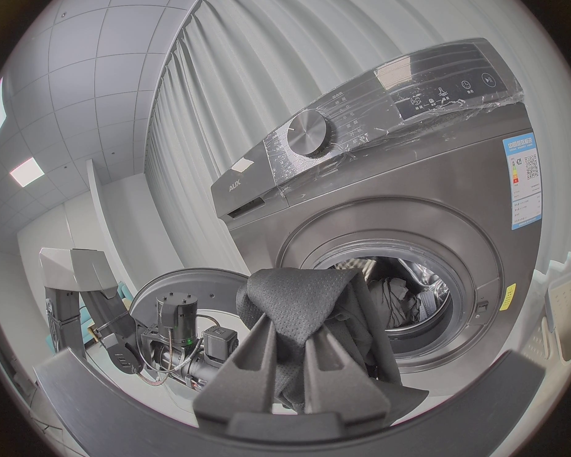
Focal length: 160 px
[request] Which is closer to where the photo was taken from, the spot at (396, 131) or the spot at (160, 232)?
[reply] the spot at (396, 131)
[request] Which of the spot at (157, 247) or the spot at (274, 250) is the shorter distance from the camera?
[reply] the spot at (274, 250)
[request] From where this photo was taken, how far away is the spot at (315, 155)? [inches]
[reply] 8 inches
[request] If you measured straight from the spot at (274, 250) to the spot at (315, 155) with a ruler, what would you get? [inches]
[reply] 8 inches
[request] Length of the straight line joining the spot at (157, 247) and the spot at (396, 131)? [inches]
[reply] 184 inches
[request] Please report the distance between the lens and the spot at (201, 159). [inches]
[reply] 49 inches
